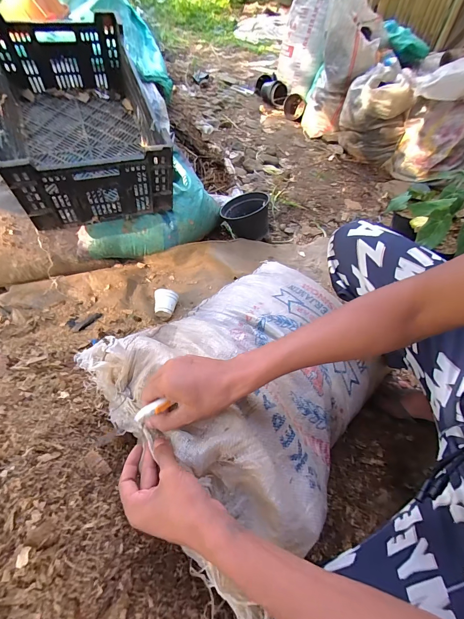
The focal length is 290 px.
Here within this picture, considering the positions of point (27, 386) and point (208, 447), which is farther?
point (27, 386)

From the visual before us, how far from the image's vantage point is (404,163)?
139.8cm

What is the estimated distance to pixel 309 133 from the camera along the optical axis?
1.649m

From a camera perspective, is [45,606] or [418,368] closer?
[45,606]

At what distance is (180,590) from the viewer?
387mm

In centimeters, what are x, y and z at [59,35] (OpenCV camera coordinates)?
(-52.8, -84.0, 90.2)

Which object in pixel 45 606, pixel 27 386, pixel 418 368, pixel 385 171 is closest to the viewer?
pixel 45 606

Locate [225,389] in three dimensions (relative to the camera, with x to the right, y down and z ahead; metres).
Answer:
(-0.009, 0.101, 0.373)

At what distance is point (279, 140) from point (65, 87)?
1.024m

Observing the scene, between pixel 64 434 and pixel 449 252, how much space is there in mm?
1210

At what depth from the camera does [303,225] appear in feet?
3.954

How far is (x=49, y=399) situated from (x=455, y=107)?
1755mm

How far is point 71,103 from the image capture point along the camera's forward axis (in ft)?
3.377

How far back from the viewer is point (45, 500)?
0.358 meters

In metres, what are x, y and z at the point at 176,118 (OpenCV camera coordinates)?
(-0.250, -0.856, 1.318)

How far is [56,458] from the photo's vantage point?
0.413 m

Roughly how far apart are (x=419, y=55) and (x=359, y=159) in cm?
69.9

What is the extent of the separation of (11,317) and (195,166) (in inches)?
35.09

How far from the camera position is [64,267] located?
966 millimetres

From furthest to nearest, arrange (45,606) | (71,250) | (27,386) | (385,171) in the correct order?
(385,171) → (71,250) → (27,386) → (45,606)

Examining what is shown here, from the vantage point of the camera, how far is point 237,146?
1.521m

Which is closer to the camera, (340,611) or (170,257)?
(340,611)

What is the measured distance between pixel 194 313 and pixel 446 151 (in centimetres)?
131.9
